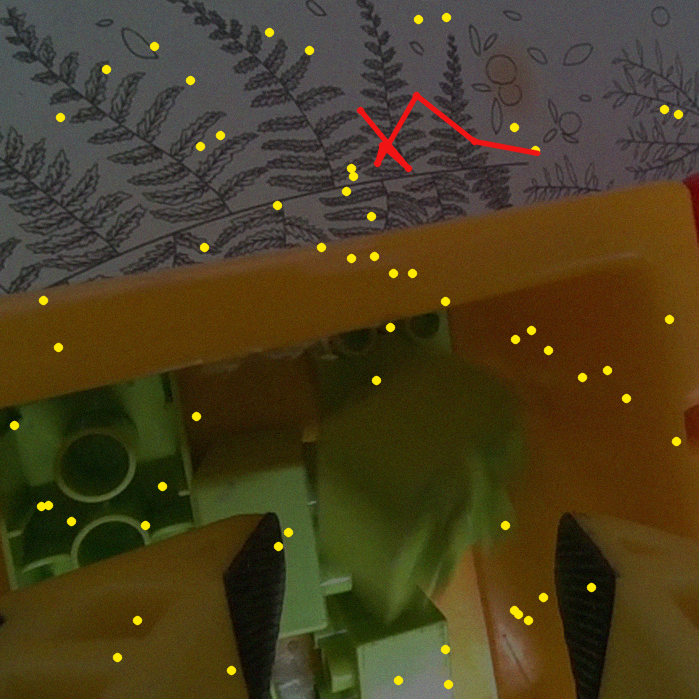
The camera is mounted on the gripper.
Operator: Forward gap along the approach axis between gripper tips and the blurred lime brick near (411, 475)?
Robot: 0.8 in
